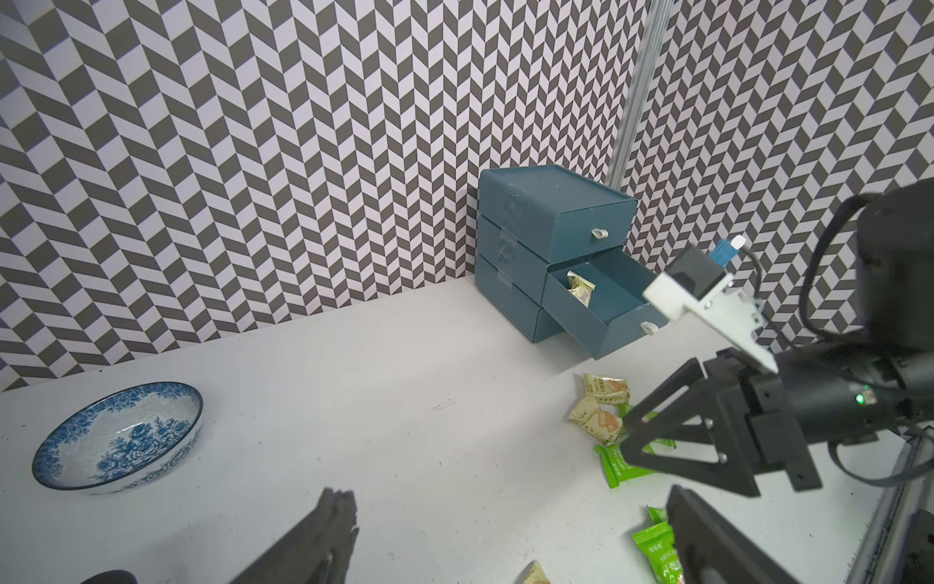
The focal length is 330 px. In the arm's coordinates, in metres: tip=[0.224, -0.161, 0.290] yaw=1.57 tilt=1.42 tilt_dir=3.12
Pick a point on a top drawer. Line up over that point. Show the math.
Top drawer: pixel (559, 211)
Where the gripper would land: below the image
Error right in the image: about 0.109 m
Error up in the image: about 0.405 m
Image right, in the arm's axes = (cos(yaw), sin(yaw)) = (cos(1.57), sin(1.57)) = (0.001, 1.000)
Image up, in the arm's axes = (-sin(yaw), cos(yaw)) = (-1.000, 0.001)
Move = error right * image right + error up * image up = 0.109 * (0.001, 1.000) + 0.405 * (-1.000, 0.001) = (-0.405, 0.109) m
New position = tip + move = (0.224, -0.161) + (-0.405, 0.109) = (-0.181, -0.052) m
Distance to move = sqrt((-0.405)^2 + 0.109^2) = 0.419 m
Lined up already (within 0.02 m)? 0.419 >= 0.02, so no
